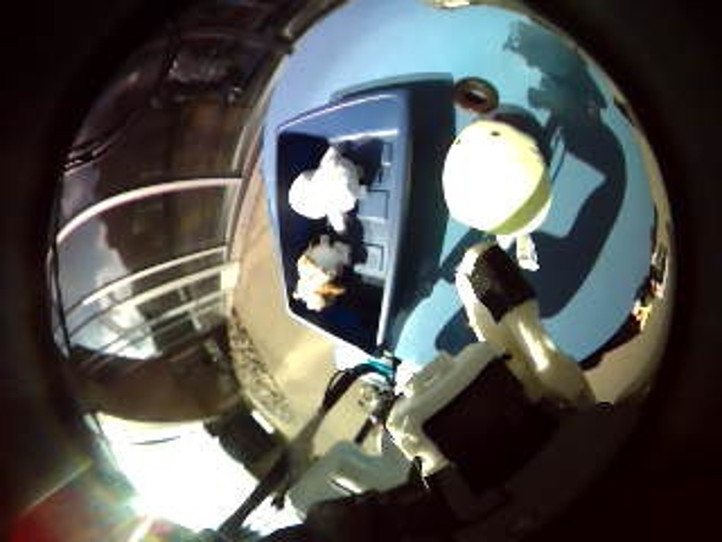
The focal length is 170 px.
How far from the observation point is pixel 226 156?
1180mm

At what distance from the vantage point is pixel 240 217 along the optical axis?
1763mm

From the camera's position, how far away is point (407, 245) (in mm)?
294

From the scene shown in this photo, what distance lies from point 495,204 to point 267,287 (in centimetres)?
246.9

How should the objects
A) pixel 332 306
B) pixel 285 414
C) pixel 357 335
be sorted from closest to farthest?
pixel 357 335 < pixel 332 306 < pixel 285 414

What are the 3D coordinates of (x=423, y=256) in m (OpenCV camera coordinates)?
(0.109, -0.018, 0.284)

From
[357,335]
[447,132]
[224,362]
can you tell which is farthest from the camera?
[224,362]

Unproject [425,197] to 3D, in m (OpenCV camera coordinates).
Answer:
(0.104, -0.111, 0.251)

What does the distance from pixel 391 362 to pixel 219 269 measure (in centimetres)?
286.6

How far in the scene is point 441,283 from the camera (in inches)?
11.05

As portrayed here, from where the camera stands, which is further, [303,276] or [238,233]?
[238,233]

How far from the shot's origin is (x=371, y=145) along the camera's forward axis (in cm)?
25.9

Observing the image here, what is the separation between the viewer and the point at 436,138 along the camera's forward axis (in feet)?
0.686

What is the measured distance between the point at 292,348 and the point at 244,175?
2.356 metres

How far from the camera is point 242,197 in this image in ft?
5.117

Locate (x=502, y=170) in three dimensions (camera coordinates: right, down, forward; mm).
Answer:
(134, -91, 116)

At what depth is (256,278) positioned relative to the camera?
2.254 meters

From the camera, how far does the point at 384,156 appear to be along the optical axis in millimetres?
254

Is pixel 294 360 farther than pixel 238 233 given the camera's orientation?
Yes

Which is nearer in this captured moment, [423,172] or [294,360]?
[423,172]

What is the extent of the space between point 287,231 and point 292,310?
178 millimetres

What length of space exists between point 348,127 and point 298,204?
0.160 metres

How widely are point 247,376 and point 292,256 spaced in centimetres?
640.9
